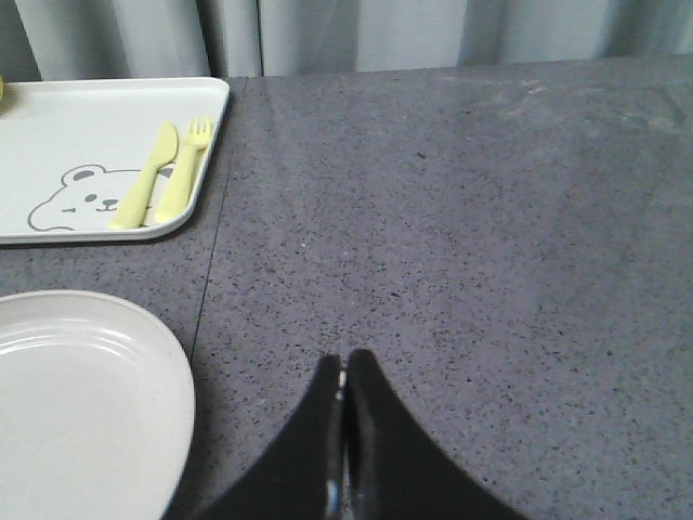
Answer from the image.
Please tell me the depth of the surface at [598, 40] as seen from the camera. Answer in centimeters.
62.8 cm.

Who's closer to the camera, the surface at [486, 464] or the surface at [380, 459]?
The surface at [380, 459].

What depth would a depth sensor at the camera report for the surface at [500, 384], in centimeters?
29.1 cm.

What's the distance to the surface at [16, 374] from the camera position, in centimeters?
30.4 cm.

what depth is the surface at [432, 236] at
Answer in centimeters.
38.6 cm.

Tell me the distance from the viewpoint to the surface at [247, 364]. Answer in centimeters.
30.4 cm.

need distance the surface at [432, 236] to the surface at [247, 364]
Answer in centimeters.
16.3 cm.

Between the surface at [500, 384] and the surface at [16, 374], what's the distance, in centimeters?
27.0 cm.

